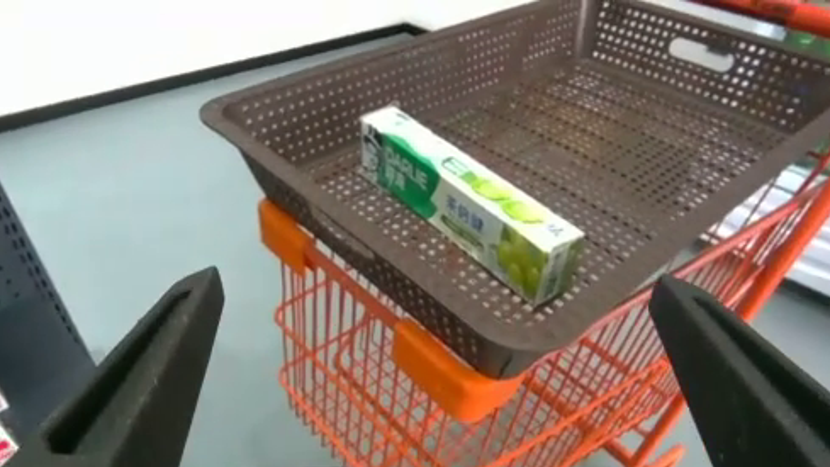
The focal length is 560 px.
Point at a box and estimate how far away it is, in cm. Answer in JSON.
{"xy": [515, 236], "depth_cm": 39.6}
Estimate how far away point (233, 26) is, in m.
2.359
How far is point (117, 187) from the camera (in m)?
1.837
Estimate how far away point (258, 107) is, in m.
0.488
